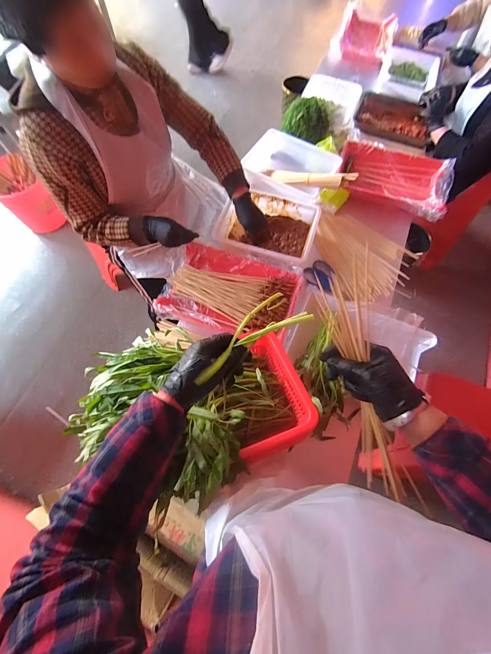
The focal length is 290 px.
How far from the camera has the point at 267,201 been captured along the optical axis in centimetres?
99.2

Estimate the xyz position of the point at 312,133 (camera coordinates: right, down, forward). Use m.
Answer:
(0.259, -0.753, 1.117)

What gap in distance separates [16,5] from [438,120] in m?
1.350

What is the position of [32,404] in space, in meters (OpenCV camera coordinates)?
(-0.977, 0.354, 1.312)

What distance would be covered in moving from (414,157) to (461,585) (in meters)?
1.326

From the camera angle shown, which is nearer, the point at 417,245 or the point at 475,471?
the point at 475,471

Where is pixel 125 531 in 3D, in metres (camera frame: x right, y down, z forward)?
(-0.123, 0.209, 0.293)

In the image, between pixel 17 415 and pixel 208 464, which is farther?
pixel 17 415

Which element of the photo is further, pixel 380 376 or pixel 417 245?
pixel 417 245

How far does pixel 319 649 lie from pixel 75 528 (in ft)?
0.771

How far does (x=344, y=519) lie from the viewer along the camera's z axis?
0.237 meters

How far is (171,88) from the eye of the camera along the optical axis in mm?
803

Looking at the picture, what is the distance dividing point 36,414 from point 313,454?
4.112 feet

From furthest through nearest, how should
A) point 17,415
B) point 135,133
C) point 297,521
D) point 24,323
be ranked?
point 24,323
point 17,415
point 135,133
point 297,521

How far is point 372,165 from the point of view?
1.122m

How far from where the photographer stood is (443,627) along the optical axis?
0.156 meters

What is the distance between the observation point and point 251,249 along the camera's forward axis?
2.959 feet

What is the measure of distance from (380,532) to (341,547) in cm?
3.7

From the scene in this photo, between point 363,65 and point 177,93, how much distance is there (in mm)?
1131

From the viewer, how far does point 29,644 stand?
0.201 meters

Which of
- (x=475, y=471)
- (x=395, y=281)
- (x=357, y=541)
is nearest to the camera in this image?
(x=357, y=541)

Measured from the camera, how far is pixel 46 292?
4.885ft

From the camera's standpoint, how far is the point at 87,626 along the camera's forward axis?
0.207 m
